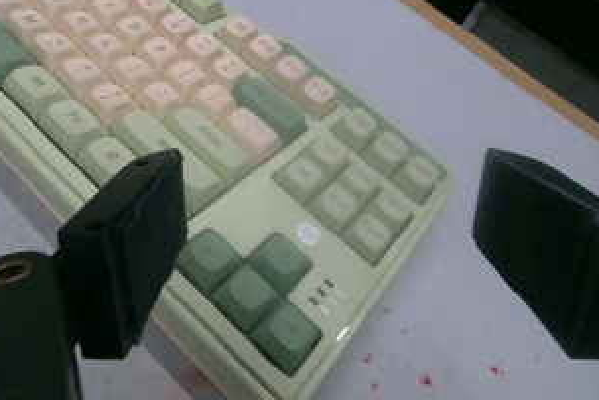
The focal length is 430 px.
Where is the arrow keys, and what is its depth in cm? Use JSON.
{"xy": [249, 286], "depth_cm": 14.7}
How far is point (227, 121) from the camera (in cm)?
19.2
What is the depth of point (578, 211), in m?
0.072
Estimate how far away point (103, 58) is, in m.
0.193
